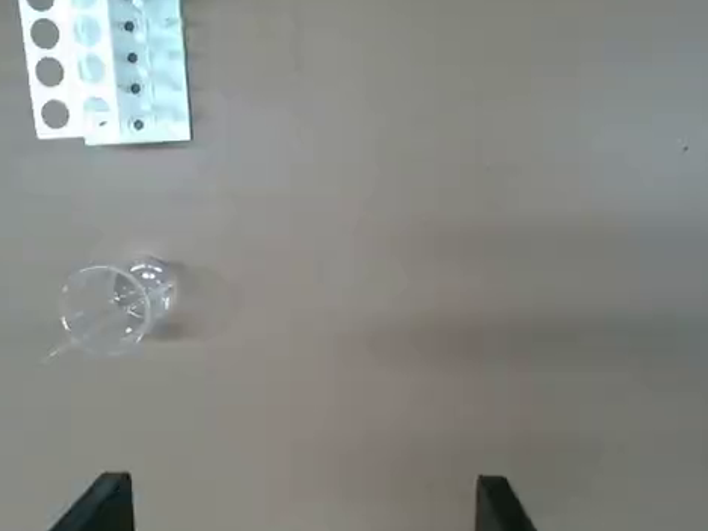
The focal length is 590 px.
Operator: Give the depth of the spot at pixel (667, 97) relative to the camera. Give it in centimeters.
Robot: Approx. 56.0cm
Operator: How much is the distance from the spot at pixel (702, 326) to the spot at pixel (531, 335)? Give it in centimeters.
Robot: Approx. 17.0cm
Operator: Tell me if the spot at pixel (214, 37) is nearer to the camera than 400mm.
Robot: No
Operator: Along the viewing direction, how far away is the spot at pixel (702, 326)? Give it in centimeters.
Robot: Approx. 58.6cm
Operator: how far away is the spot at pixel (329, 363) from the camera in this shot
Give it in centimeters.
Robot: Approx. 59.4cm
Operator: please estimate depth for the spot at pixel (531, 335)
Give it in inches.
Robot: Approx. 23.2in
